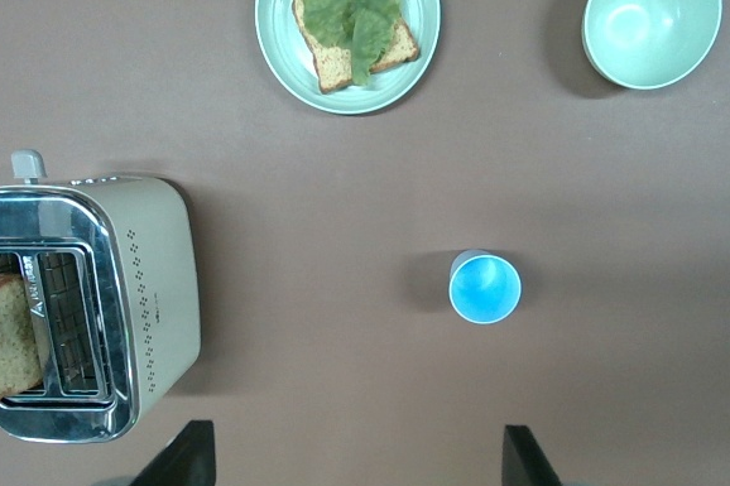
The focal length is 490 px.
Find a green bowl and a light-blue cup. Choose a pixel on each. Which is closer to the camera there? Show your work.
Green bowl: at (652, 18), depth ≈ 52.6 cm
Light-blue cup: at (483, 285), depth ≈ 59.3 cm
Compare the depths: 52.6 < 59.3
Closer to the camera: green bowl
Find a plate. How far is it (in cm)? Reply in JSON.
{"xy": [283, 47], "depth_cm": 54.2}
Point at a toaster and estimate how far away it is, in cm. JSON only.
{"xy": [99, 248], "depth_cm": 43.0}
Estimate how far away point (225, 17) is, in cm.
54.7
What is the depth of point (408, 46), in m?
0.529
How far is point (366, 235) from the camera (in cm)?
60.2
